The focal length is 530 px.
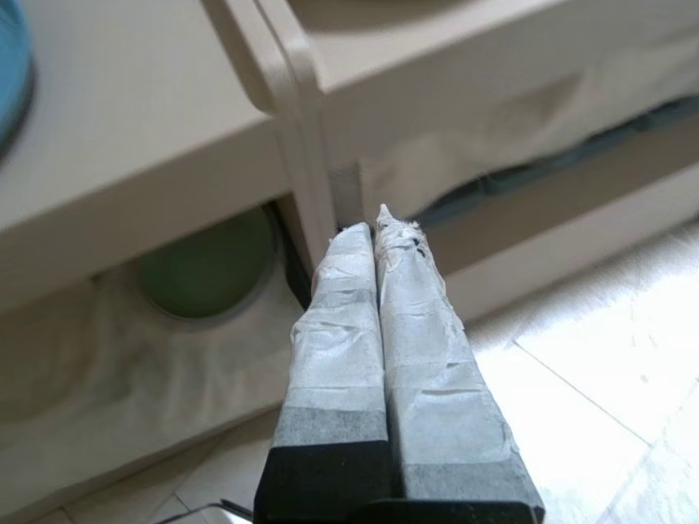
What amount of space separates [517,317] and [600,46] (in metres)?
0.829

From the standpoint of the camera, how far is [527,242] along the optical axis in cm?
82.1

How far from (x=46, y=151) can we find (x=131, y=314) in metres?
0.449

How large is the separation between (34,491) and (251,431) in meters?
0.426

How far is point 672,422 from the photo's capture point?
3.502ft

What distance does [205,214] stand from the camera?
1.198ft

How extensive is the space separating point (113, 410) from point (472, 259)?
561 mm

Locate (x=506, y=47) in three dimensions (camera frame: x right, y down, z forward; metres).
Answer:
(0.104, -0.142, 0.350)

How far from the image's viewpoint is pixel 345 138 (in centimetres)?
36.3

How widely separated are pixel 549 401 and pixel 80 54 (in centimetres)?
105.0

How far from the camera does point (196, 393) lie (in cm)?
75.4

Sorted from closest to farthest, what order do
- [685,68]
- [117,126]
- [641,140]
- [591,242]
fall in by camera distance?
[117,126], [685,68], [641,140], [591,242]

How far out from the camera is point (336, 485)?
0.071 m

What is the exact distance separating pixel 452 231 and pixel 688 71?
1.350 feet

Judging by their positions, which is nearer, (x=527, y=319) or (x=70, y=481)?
(x=70, y=481)

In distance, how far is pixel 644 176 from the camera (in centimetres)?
85.4

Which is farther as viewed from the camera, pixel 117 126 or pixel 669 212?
pixel 669 212

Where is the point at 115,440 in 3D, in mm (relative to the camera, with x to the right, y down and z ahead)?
(-343, 261, 753)

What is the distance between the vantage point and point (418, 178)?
69.5cm

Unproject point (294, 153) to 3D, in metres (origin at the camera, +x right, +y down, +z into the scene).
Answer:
(-0.037, -0.073, 0.352)

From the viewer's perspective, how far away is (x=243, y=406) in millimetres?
821

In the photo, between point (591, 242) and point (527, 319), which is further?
point (527, 319)

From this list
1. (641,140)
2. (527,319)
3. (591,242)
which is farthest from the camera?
(527,319)
